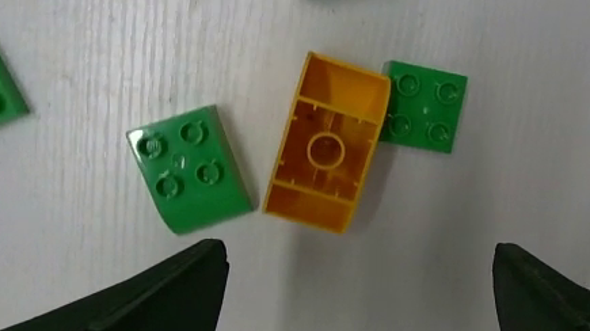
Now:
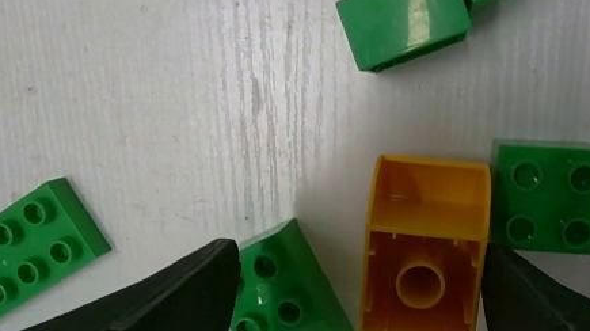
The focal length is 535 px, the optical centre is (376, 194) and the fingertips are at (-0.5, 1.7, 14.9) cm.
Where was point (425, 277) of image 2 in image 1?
[330, 145]
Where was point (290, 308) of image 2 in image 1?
[207, 171]
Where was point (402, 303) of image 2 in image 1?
[309, 162]
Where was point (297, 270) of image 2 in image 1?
[214, 146]
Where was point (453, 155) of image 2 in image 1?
[357, 64]
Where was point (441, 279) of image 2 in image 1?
[342, 148]
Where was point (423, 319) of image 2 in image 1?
[323, 178]
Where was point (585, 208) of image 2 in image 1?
[446, 115]
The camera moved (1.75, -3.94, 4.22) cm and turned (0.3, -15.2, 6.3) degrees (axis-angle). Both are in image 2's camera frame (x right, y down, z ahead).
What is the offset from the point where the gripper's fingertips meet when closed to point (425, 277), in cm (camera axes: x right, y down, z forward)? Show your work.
Match in image 1: (330, 145)
Lens distortion: small
Without the rotation = (330, 145) rotated by (-0.3, 15.2, -6.3) degrees = (468, 145)
Shift in y = 145 − 277 = -132 px
Pixels from centre = 145 − 194 = -49 px
Depth = (focal length × move down − pixels from centre × move ahead) / shift = (535 × (-3.94) − (-49) × 4.22) / (-132) = (-2107.9 − (-206.78)) / (-132) = -1901.12 / (-132) = 14.4 cm
Right of the camera = (x − centre x) × depth / focal length = (425 − 376) × 14.4 / 535 = 1.3 cm
Down from the camera = (y − centre y) × depth / focal length = (277 − 194) × 14.4 / 535 = 2.2 cm
From the fingertips = (right, down, depth) − fingertips = (1.3, 2.2, 14.4) − (-0.5, 1.7, 14.9) = (1.8, 0.5, -0.5) cm
Is that point where the fingertips would close? yes
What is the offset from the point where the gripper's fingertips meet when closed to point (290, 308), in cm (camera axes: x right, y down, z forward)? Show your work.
Match in image 1: (207, 171)
Lens distortion: small
Without the rotation = (207, 171) rotated by (-0.3, 15.2, -6.3) degrees = (353, 185)
Shift in y = 185 − 308 = -123 px
Pixels from centre = 185 − 194 = -9 px
Depth = (focal length × move down − pixels from centre × move ahead) / shift = (535 × (-3.94) − (-9) × 4.22) / (-123) = (-2107.9 − (-37.98)) / (-123) = -2069.92 / (-123) = 16.8 cm
Right of the camera = (x − centre x) × depth / focal length = (290 − 376) × 16.8 / 535 = -2.7 cm
Down from the camera = (y − centre y) × depth / focal length = (308 − 194) × 16.8 / 535 = 3.6 cm
From the fingertips = (right, down, depth) − fingertips = (-2.7, 3.6, 16.8) − (-0.5, 1.7, 14.9) = (-2.2, 1.9, 1.9) cm
Is that point where the fingertips would close? no
